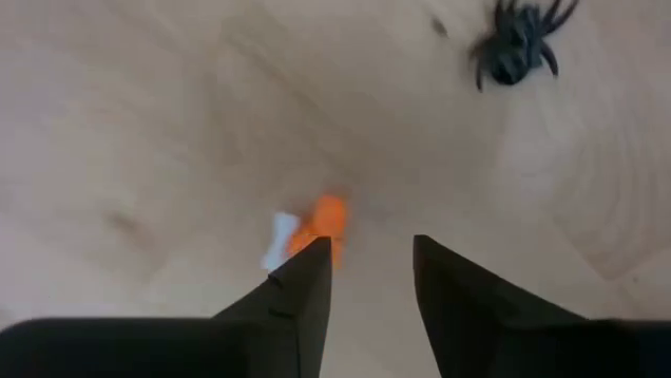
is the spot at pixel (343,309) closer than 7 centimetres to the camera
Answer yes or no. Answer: no
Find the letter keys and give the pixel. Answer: not found
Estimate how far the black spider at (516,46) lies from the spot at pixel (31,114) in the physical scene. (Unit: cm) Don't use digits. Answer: eighteen centimetres
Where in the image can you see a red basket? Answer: not in view
